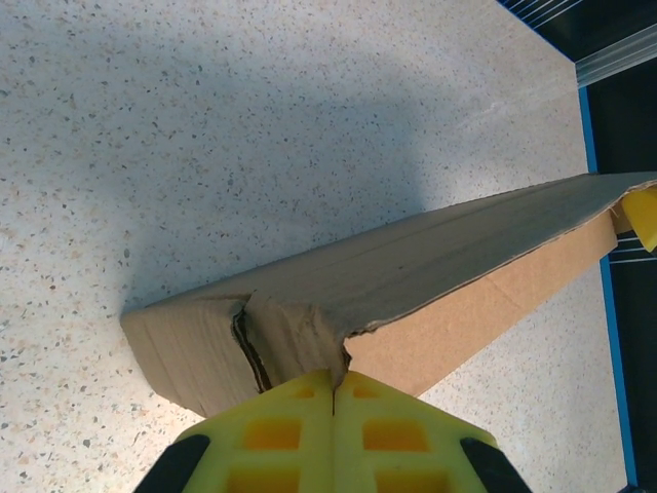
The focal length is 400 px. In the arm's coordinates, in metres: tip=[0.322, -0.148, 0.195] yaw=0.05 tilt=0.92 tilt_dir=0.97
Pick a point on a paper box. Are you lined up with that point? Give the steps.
Paper box: pixel (411, 278)
Spot straight below the gripper: (244, 374)
Error right in the image ≈ 0.032 m
Error up in the image ≈ 0.029 m
Image right, in the arm's axes = (cos(yaw), sin(yaw)) = (cos(0.05), sin(0.05)) = (0.999, 0.050)
Image up, in the arm's axes = (-sin(yaw), cos(yaw)) = (-0.050, 0.999)
Move = error right * image right + error up * image up = 0.032 * (0.999, 0.050) + 0.029 * (-0.050, 0.999) = (0.031, 0.031) m
Target = tip + move = (0.322, -0.148) + (0.031, 0.031) = (0.353, -0.117) m
Distance to move = sqrt(0.031^2 + 0.031^2) = 0.044 m
Lined up (within 0.02 m)? 0.044 >= 0.02, so no
